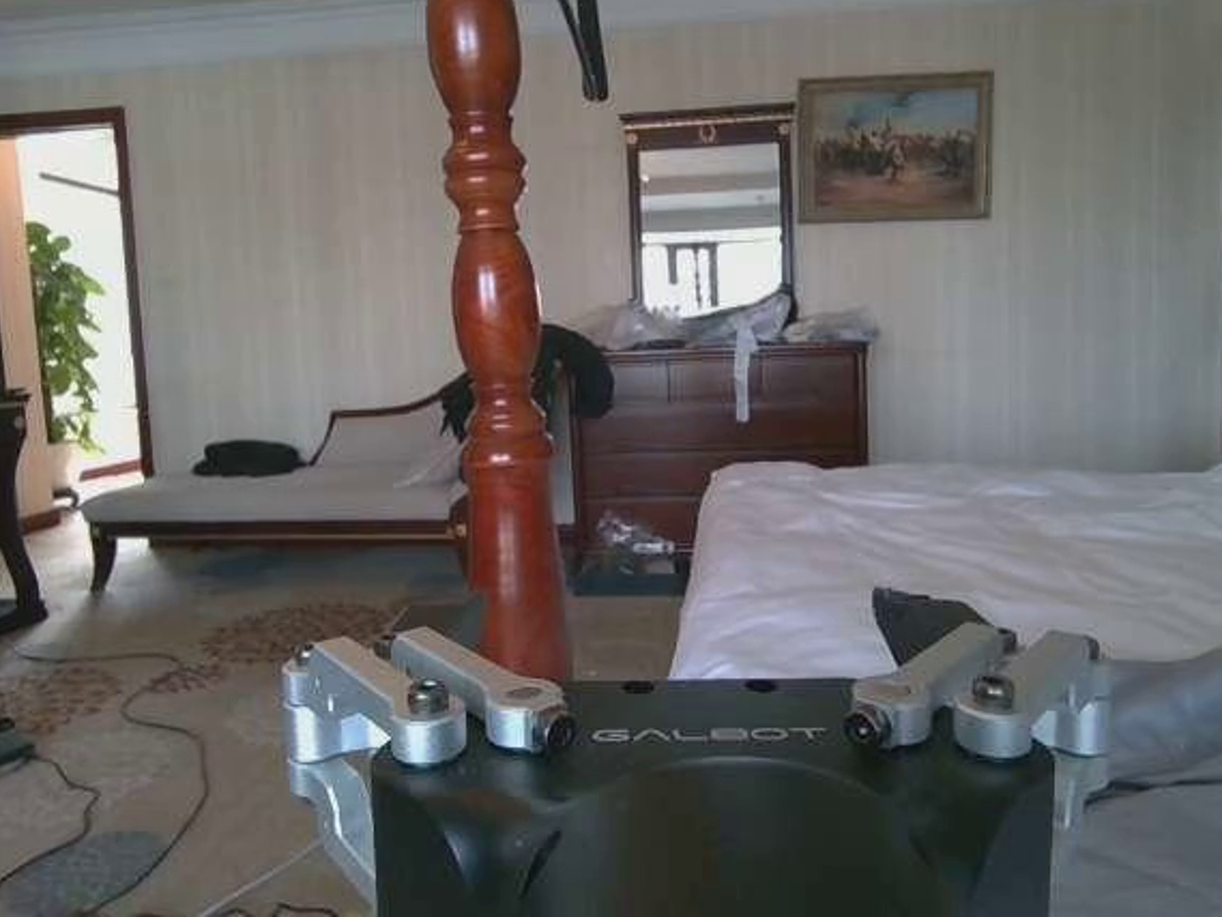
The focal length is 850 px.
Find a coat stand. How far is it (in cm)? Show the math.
Position in the image: (495, 316)
Opposite edges: (451, 287), (533, 281)
Apparent size = √((533 − 451)² + (287 − 281)²) = 82 px
True size ≈ 7.1 cm
Depth = focal length × true size ÷ apparent size = 850 × 7.1 ÷ 82 = 73.6 cm
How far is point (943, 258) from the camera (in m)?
3.67
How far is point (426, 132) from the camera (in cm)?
385.0
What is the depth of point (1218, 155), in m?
3.52
